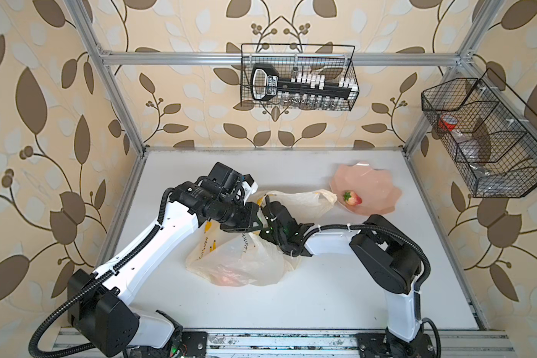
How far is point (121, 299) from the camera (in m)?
0.41
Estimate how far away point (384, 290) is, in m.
0.54
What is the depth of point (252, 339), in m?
0.77
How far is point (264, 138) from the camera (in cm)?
122.2
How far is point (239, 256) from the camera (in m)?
0.75
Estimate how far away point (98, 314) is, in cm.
39.6
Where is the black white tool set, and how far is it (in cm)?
(290, 89), 85.4 cm
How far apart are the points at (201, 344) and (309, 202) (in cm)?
48.9
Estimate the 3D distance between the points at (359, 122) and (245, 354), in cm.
92.3
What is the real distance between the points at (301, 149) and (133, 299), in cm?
95.5
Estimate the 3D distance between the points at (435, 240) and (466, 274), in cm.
13.5
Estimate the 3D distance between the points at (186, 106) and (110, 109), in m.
0.28
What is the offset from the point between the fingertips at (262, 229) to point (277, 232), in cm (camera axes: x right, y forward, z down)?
4.0, 0.1, 0.8
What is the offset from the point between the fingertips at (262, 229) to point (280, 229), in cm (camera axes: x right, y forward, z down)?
4.8, 0.0, 0.0
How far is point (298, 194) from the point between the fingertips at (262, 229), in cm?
16.1
